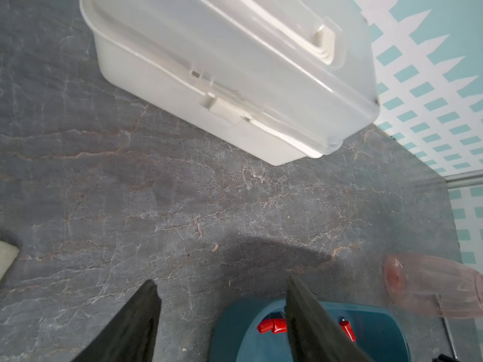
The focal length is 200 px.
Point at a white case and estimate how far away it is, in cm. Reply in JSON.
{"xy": [261, 70], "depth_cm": 16.0}
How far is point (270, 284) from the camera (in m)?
0.248
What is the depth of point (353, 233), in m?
0.345
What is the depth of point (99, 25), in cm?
14.9
